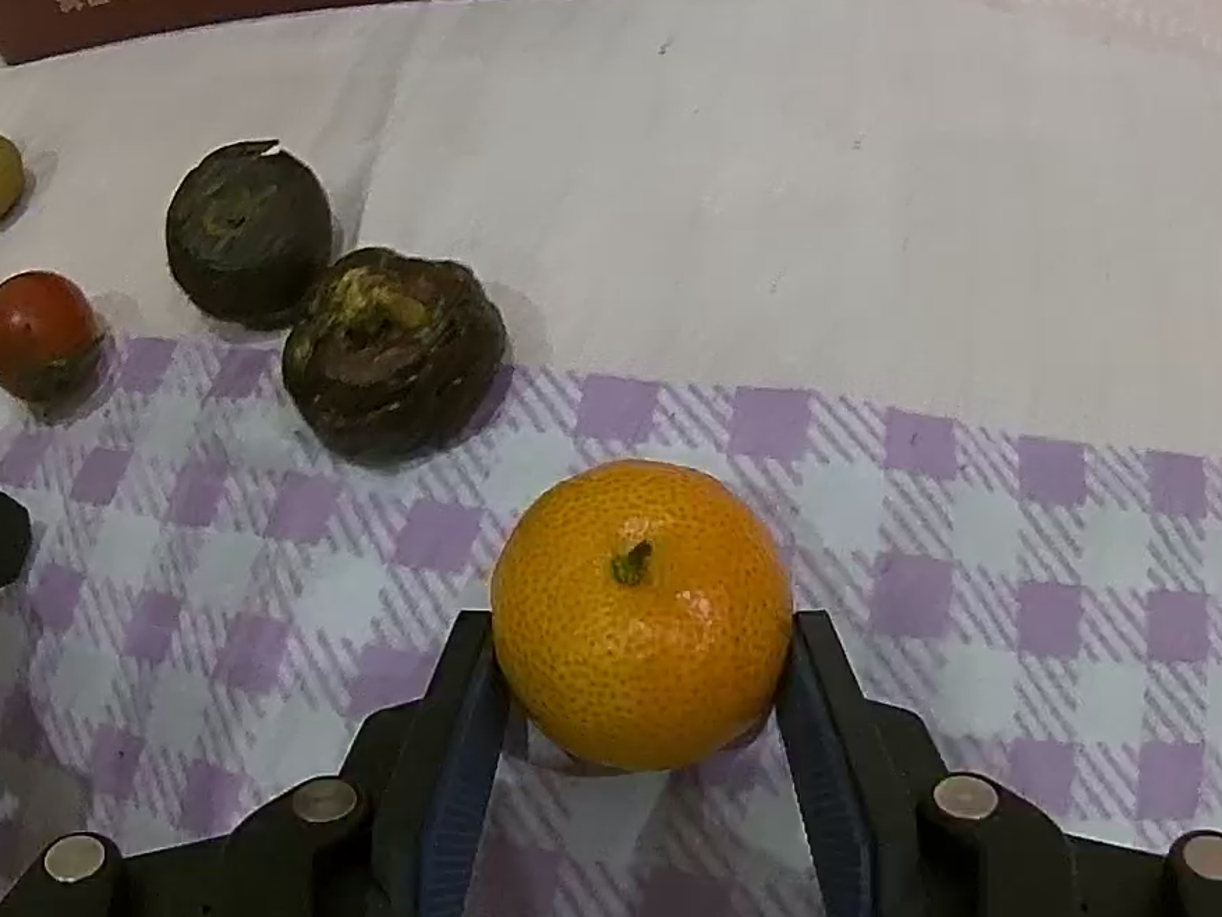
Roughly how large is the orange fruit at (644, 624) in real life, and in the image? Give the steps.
Real span ≈ 4.0 cm
Edges: (584, 473), (698, 758)
Span in the image = sqrt((698 - 584)^2 + (758 - 473)^2) = 307 px
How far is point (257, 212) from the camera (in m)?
0.150
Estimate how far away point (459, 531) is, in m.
0.139
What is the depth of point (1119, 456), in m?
0.137
